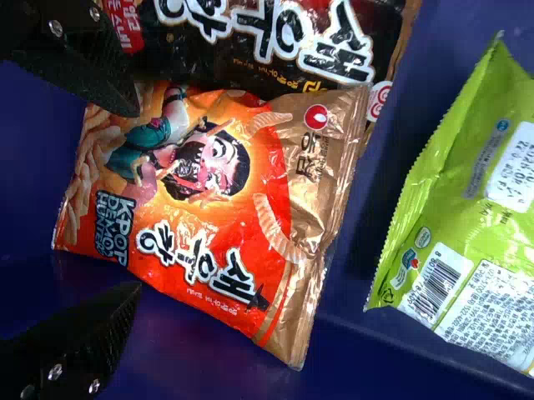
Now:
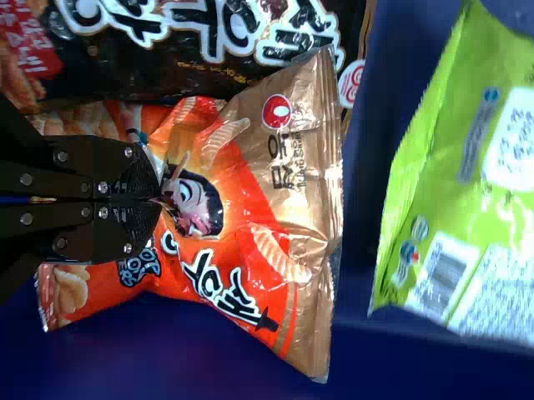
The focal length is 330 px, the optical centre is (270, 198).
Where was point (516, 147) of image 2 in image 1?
[518, 173]
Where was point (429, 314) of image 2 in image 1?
[419, 317]
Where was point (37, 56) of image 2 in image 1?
[128, 35]
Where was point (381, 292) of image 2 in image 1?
[379, 292]
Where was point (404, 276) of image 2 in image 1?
[402, 279]
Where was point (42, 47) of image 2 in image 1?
[133, 29]
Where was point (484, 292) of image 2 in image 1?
[473, 302]
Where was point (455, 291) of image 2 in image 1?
[446, 298]
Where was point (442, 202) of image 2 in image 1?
[447, 215]
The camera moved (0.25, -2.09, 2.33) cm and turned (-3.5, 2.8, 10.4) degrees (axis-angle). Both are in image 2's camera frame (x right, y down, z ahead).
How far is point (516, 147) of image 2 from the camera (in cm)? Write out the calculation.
Match in image 1: (518, 173)
Lens distortion: small
Without the rotation = (518, 173) rotated by (3.5, -2.8, -10.4) degrees = (486, 112)
Parallax in y = 112 - 147 = -35 px
Pixels from centre = 112 - 198 = -86 px
Depth = (focal length * move down - pixels from centre * move ahead) / parallax = (330 * (-2.09) - (-86) * 2.33) / (-35) = (-689.7 - (-200.38)) / (-35) = -489.32 / (-35) = 14.0 cm
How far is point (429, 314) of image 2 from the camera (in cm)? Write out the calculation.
Match in image 1: (419, 317)
Lens distortion: small
Without the rotation = (419, 317) rotated by (3.5, -2.8, -10.4) degrees = (414, 266)
Parallax in y = 266 - 314 = -48 px
Pixels from centre = 266 - 198 = 68 px
Depth = (focal length * move down - pixels from centre * move ahead) / parallax = (330 * (-2.09) - 68 * 2.33) / (-48) = (-689.7 - 158.44) / (-48) = -848.14 / (-48) = 17.7 cm
